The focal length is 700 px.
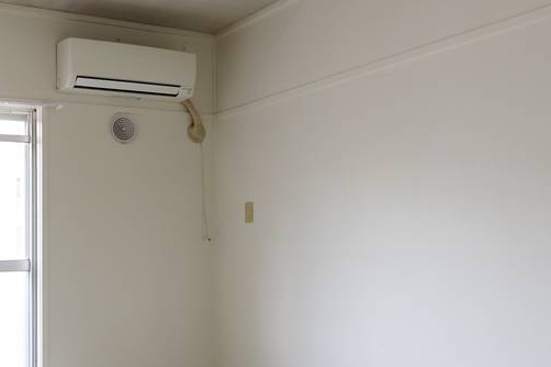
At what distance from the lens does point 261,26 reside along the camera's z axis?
470cm

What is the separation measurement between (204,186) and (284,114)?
3.11 ft

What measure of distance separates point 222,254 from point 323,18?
1.84 metres

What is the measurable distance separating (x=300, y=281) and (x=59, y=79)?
199cm

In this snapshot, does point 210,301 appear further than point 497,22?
Yes

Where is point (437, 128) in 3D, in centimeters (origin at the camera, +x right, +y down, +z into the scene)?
(74, -27, 353)

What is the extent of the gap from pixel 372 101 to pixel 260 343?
1.79 m

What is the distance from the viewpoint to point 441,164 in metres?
3.52

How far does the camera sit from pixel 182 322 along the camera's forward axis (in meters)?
4.93

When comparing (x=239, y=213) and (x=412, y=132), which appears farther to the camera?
(x=239, y=213)

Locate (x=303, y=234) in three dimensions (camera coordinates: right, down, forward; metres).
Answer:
(0.15, 0.30, 4.33)

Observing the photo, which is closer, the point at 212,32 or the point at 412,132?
the point at 412,132

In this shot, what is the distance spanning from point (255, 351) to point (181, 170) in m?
1.33

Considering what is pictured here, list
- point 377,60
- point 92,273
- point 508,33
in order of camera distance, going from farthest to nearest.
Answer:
point 92,273 → point 377,60 → point 508,33

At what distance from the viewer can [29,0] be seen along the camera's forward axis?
4191mm

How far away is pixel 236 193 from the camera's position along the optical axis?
492 cm

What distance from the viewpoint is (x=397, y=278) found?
3.72m

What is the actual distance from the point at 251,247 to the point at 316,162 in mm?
865

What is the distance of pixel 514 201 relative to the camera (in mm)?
3215

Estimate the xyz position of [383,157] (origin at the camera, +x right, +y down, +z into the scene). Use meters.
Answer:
(0.54, -0.14, 3.81)

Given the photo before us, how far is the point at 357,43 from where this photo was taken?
13.0 ft

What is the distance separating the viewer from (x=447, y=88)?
348 cm

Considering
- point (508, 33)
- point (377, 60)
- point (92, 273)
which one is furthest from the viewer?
point (92, 273)
